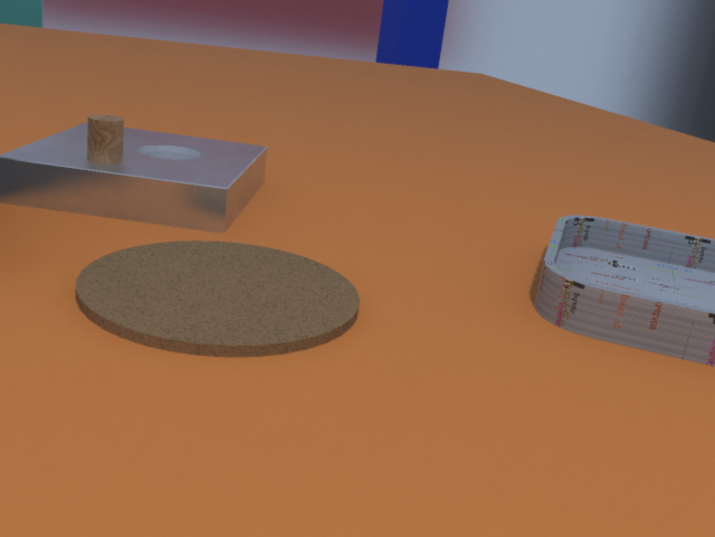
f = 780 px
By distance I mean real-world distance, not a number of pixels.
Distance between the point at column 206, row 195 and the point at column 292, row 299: 93 millimetres
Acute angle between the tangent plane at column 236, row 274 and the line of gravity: 90°
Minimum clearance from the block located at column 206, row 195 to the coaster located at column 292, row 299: 24 millimetres
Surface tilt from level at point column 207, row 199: 90°
